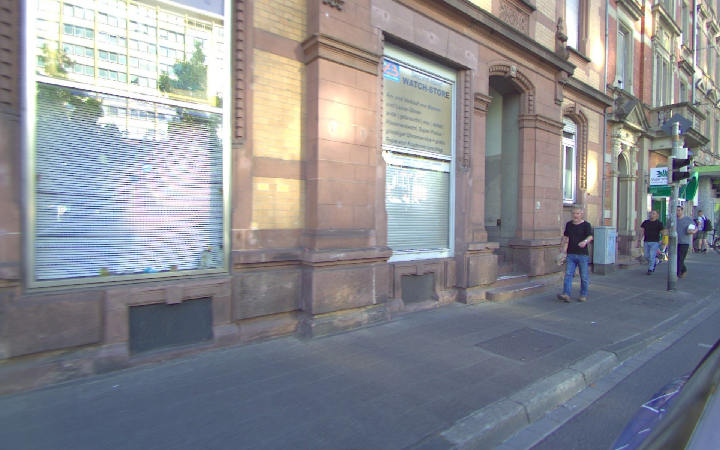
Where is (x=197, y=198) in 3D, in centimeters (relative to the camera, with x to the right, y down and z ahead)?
(-180, -25, 425)

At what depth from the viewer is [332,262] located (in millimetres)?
4632

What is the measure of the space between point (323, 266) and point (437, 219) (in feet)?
8.63

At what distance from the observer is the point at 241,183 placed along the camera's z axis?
426 centimetres

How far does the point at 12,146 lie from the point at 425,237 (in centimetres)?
513

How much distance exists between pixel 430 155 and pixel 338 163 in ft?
7.02

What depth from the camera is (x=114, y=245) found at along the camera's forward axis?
3.81 m

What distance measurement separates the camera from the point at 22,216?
3108mm

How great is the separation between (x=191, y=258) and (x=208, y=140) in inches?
51.7

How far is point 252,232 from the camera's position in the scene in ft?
14.2

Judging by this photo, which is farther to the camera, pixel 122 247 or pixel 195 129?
pixel 195 129

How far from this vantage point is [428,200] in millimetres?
6213

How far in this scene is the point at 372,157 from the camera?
198 inches

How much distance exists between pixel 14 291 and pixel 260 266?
2157mm

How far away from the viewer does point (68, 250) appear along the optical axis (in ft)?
11.8

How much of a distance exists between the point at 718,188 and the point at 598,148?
15425mm

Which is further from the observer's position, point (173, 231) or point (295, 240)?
point (295, 240)

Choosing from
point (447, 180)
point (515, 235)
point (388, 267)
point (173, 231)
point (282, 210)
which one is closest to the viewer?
point (173, 231)

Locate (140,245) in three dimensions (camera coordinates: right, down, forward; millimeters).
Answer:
(-2265, 253, 3930)

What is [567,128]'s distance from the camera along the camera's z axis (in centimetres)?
976

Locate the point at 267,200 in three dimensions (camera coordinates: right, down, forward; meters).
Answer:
(-1.04, -0.23, 4.45)

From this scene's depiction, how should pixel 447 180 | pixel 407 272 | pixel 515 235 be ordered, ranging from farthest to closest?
pixel 515 235, pixel 447 180, pixel 407 272

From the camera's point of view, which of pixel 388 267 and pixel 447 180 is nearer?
pixel 388 267
